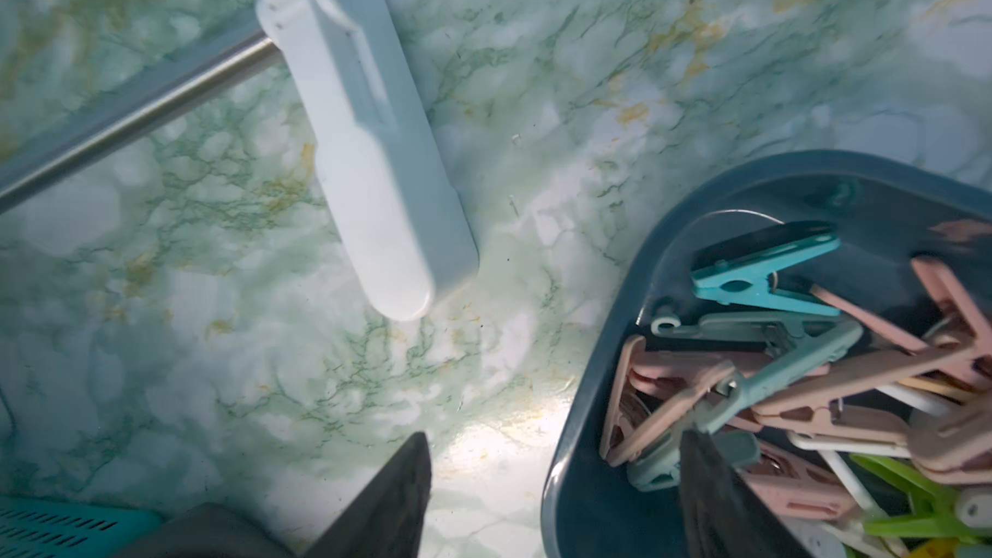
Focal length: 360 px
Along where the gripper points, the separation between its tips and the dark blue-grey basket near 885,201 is 5 centimeters.
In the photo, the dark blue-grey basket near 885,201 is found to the right of the gripper.
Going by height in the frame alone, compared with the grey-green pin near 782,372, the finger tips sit lower.
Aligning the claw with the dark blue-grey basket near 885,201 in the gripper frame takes 11 centimeters right and 5 centimeters up.
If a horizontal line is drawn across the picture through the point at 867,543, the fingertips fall above it.
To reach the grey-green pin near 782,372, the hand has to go right.
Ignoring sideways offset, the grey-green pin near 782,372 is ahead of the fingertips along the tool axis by 4 centimeters.
